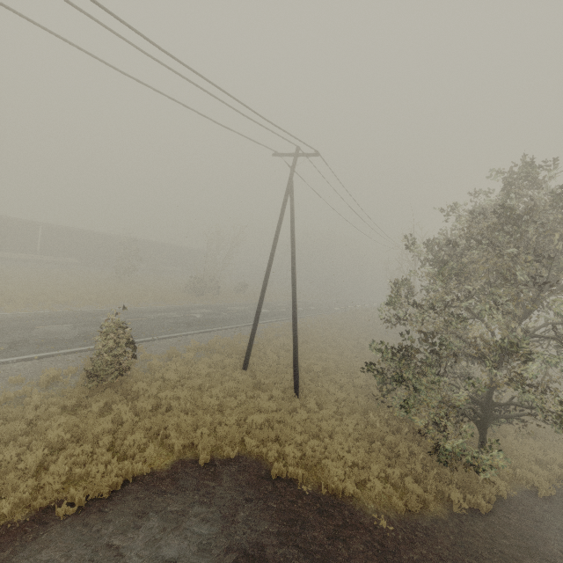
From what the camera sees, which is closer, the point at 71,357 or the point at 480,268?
the point at 480,268

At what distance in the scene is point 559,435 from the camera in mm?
14805

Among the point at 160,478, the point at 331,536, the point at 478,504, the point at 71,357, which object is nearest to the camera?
the point at 331,536

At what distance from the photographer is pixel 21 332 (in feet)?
48.5

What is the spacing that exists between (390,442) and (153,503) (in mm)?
8241

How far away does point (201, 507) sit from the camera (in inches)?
294

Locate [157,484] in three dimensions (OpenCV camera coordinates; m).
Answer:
(-3.45, 5.66, 7.86)

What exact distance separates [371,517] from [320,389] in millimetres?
7010

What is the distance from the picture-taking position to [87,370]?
10758 millimetres

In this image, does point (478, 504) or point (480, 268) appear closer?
point (480, 268)

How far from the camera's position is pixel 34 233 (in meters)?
33.1

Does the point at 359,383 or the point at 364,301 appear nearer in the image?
the point at 359,383

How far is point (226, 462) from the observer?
30.0 feet

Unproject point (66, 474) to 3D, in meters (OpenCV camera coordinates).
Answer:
(-5.62, 5.05, 7.36)

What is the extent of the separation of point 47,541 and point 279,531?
5.13m

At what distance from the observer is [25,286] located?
2314 centimetres

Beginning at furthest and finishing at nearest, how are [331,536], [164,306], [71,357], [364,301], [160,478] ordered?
[364,301] > [164,306] > [71,357] > [160,478] > [331,536]

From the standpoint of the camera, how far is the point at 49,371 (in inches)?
436

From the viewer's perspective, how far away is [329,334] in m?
28.0

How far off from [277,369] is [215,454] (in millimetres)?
7132

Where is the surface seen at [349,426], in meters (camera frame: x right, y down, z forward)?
(2.84, 6.03, 11.73)

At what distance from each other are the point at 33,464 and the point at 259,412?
22.5ft
